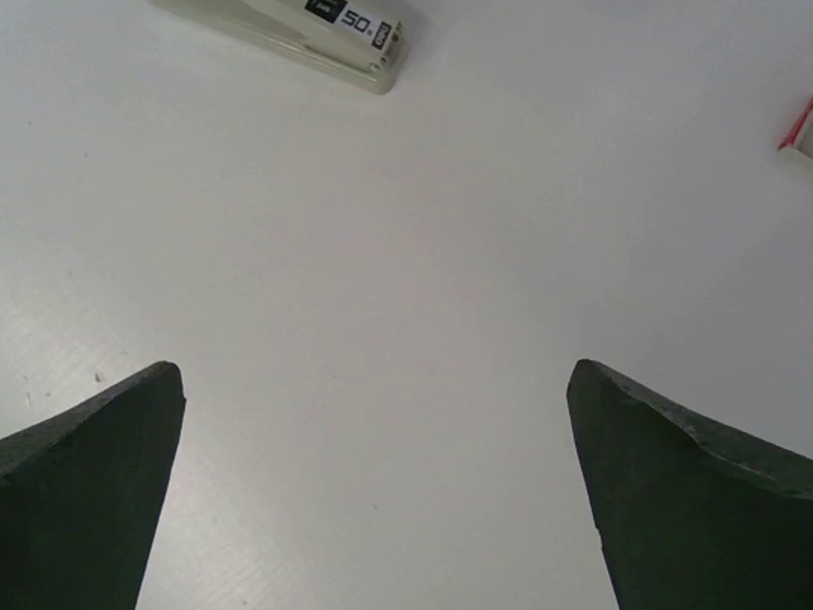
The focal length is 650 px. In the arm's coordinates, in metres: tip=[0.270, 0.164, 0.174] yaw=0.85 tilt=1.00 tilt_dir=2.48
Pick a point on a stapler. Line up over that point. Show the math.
Stapler: at (280, 14)
Where the gripper would land: (406, 376)
Offset right in the picture ≈ -0.055 m
Offset up in the picture ≈ 0.167 m
Picture right, in the arm's axes = (cos(yaw), sin(yaw)) = (cos(0.85), sin(0.85)) = (0.660, 0.751)
Picture up, in the arm's axes = (-sin(yaw), cos(yaw)) = (-0.751, 0.660)
Move = offset right × picture right + offset up × picture up = -0.055 × (0.660, 0.751) + 0.167 × (-0.751, 0.660) = (-0.162, 0.069) m
Target = tip + move = (0.270, 0.164) + (-0.162, 0.069) = (0.108, 0.233) m
Distance to move = √((-0.162)² + 0.069²) = 0.176 m
Lined up already (within 0.02 m)? 0.176 ≥ 0.02, so no
